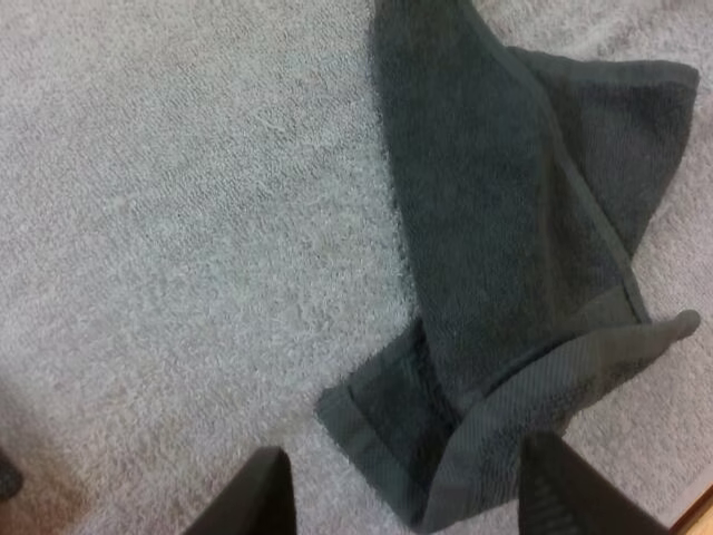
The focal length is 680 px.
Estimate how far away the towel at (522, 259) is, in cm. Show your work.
Physical span ~ 21.9 cm
Opposite edges: (486, 509), (553, 57)
Apparent span = sqrt((553 - 486)**2 + (509 - 57)**2) = 457 px
Depth = focal length * physical span / apparent span = 680 * 21.9 / 457 = 32.6 cm
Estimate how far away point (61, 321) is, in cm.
28.6
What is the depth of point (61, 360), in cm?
28.2
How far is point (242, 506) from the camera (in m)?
0.086
